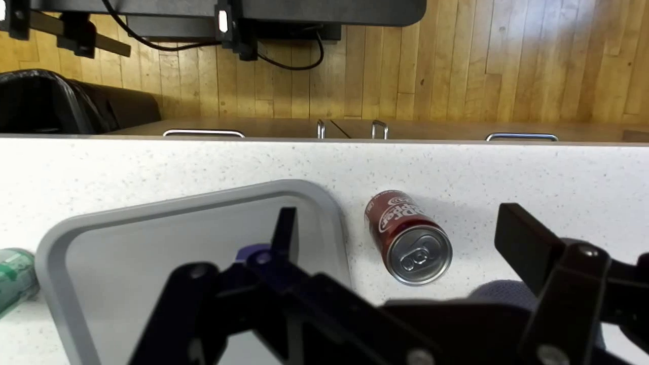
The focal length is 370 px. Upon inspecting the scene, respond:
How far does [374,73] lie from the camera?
1202 millimetres

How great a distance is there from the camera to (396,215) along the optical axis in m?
0.321

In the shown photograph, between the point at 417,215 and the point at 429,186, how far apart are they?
0.093m

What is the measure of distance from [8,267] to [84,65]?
39.43 inches

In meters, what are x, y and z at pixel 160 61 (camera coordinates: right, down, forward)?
(-0.519, -0.364, 1.147)

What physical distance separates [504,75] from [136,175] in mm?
1218

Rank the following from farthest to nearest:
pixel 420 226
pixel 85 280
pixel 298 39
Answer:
pixel 298 39 → pixel 85 280 → pixel 420 226

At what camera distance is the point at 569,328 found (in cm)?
7.5

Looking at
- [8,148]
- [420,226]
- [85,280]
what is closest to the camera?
[420,226]

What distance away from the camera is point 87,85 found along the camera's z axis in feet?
2.511

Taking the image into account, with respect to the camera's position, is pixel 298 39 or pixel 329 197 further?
pixel 298 39

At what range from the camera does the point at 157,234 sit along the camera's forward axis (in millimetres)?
381

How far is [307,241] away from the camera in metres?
0.397

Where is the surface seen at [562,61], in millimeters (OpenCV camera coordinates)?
(790, -394, 1249)

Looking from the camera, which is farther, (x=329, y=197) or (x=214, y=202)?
(x=329, y=197)

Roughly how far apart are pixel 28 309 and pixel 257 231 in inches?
10.04

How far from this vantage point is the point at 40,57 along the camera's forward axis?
111.5 cm

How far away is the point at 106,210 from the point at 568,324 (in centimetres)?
40.2

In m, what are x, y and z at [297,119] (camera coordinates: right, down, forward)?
(-0.096, -0.190, 1.188)

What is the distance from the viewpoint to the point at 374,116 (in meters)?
1.234

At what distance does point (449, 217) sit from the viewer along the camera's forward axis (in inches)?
15.97

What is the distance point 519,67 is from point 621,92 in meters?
0.393

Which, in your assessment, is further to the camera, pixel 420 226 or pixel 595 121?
pixel 595 121
